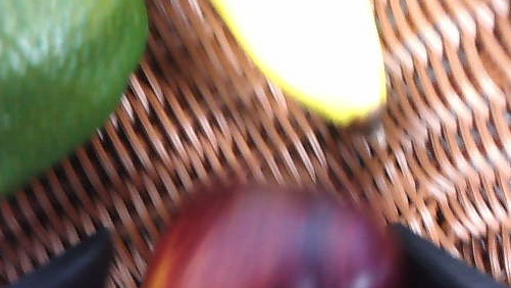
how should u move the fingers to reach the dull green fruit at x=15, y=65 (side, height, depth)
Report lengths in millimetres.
Left: 50 mm, up: 49 mm, back: 10 mm

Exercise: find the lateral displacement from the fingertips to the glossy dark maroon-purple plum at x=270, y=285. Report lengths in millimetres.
Right: 2 mm

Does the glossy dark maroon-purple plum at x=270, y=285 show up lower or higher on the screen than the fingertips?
Lower

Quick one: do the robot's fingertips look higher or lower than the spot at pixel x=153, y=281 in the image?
Higher

